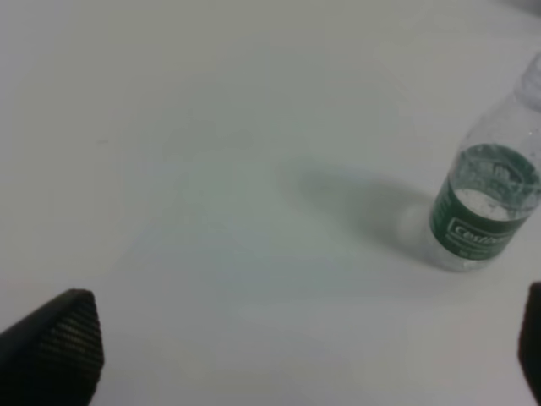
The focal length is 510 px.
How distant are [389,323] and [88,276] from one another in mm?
226

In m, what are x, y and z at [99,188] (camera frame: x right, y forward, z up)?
(-0.148, 0.447, 0.010)

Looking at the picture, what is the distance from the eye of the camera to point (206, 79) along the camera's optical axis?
0.534 m

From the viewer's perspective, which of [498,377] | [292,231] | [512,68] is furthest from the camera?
[512,68]

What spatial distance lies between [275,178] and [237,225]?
5.9 cm

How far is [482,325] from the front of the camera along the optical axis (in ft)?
1.195

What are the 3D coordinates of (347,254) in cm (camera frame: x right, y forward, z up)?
(6.0, 40.2, -4.3)

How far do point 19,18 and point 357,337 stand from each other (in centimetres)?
52.4

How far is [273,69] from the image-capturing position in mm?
543

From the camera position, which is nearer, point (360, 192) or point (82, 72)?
point (360, 192)

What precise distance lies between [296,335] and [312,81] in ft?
0.909

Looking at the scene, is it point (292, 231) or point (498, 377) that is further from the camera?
point (292, 231)

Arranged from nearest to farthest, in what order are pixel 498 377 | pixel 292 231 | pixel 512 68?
1. pixel 498 377
2. pixel 292 231
3. pixel 512 68

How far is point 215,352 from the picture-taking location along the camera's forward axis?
0.354 meters

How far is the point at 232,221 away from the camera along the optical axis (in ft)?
1.390

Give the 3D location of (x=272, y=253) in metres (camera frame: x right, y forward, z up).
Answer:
(0.002, 0.403, -0.042)

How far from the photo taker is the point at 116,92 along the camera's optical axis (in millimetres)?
523

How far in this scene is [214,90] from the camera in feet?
1.718

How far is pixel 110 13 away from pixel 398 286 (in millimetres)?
453

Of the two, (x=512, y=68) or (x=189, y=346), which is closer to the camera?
(x=189, y=346)

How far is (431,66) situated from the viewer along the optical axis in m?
0.543

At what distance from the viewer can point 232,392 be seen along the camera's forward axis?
13.26 inches

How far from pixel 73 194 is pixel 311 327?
23.2 cm
